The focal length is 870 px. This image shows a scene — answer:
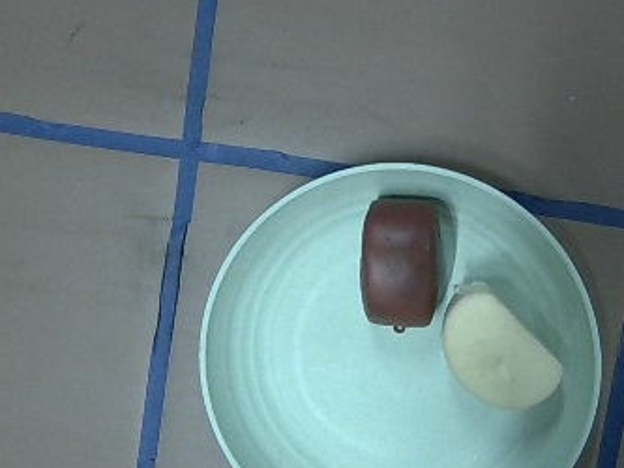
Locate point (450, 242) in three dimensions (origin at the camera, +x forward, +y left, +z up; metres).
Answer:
(0.444, -0.072, -0.004)

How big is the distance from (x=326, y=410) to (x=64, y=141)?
0.202 metres

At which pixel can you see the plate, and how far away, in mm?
[315, 414], 466 mm

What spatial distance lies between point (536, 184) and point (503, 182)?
17 mm

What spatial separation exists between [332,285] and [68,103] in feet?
0.565

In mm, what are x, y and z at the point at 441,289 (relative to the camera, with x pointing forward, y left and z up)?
(448, -67, -29)

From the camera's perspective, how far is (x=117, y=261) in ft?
1.573

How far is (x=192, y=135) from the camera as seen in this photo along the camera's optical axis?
46.5 cm

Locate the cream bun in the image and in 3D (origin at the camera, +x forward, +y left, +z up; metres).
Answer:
(503, 347), at (0.409, -0.091, -0.054)

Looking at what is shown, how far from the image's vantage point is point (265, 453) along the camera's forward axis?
1.521ft

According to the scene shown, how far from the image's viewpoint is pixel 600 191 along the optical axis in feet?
1.413

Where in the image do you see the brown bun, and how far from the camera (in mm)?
(403, 259), 410 mm

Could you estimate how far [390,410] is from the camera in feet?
1.507

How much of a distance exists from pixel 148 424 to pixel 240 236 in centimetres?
12.5

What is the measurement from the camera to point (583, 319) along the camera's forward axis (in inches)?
16.43

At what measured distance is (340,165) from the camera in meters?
0.453

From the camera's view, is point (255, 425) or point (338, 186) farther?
point (255, 425)

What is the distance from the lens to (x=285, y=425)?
1.534ft

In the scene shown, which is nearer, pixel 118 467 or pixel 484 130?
pixel 484 130
